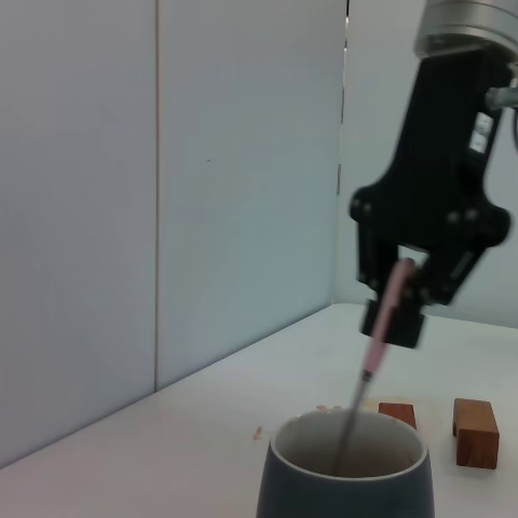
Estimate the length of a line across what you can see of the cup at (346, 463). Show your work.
Physical size ≈ 7.9 cm
Edges: (264, 463), (430, 463)
Apparent size = 430 - 264 = 166 px
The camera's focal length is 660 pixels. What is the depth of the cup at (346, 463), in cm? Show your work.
Depth = focal length * physical size / apparent size = 660 * 7.9 / 166 = 31.4 cm
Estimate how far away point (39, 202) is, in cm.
47.2
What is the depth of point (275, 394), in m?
0.63
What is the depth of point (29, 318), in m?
0.48
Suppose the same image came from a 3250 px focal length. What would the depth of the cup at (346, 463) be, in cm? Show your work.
Depth = focal length * physical size / apparent size = 3250 * 7.9 / 166 = 154.7 cm
